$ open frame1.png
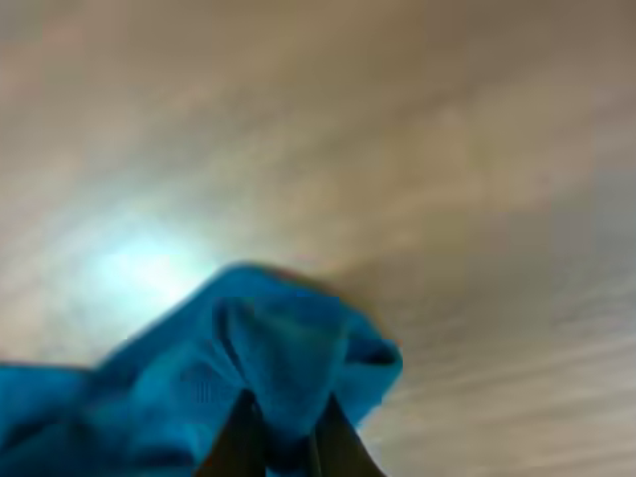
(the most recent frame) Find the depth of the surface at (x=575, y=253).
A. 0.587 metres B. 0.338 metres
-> B
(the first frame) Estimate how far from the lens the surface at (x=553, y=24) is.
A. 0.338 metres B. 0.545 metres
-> A
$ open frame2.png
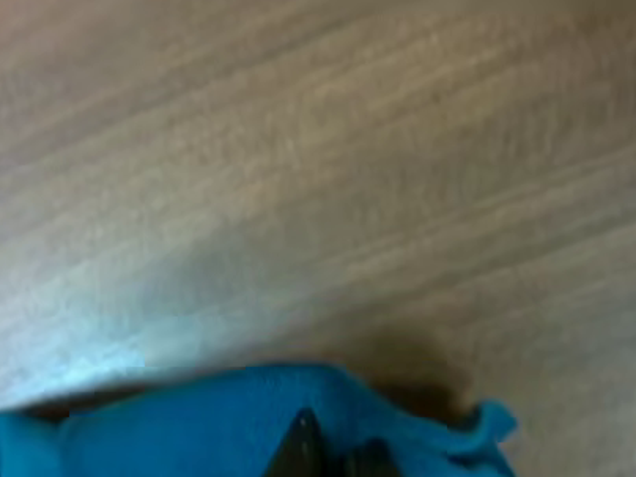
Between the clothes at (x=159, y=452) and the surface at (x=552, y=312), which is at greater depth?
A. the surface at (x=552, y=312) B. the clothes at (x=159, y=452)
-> B
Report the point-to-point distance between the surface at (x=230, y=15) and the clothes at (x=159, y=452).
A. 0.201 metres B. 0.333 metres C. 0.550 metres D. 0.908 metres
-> A
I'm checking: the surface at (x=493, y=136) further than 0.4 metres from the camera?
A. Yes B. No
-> B
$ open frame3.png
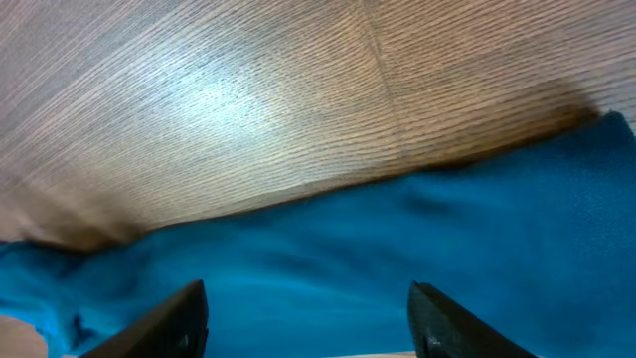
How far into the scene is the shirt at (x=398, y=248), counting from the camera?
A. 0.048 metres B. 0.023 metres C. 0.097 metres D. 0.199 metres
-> D
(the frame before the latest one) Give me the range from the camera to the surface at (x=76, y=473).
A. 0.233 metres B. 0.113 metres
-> A
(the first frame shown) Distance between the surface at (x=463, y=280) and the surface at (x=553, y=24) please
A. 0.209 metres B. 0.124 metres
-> A
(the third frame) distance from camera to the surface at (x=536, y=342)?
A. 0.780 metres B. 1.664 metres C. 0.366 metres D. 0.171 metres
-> D
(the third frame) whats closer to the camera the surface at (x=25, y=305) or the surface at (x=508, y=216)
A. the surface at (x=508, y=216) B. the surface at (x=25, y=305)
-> A
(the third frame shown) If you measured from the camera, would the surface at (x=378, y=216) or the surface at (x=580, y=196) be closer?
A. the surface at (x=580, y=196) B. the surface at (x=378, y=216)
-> A
